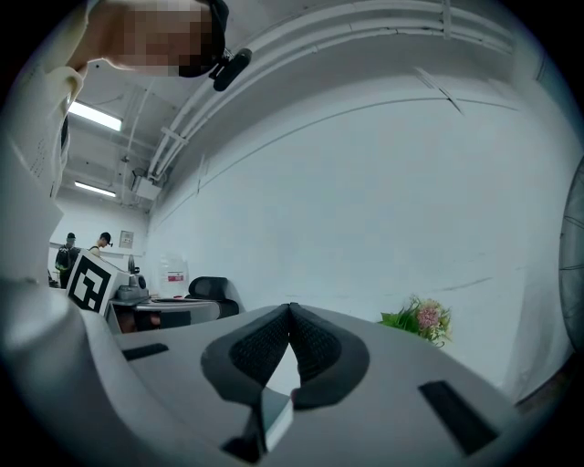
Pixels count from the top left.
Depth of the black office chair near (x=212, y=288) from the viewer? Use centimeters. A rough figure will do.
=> 84
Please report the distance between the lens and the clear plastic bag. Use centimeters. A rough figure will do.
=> 110
